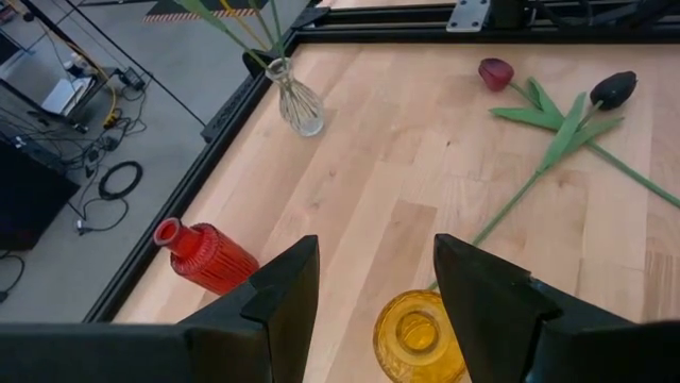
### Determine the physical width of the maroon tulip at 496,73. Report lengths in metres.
0.045 metres.

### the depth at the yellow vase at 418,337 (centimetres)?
23.3 centimetres.

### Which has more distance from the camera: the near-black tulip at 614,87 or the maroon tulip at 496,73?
The maroon tulip.

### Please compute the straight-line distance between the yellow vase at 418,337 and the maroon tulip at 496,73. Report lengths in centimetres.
35.1 centimetres.

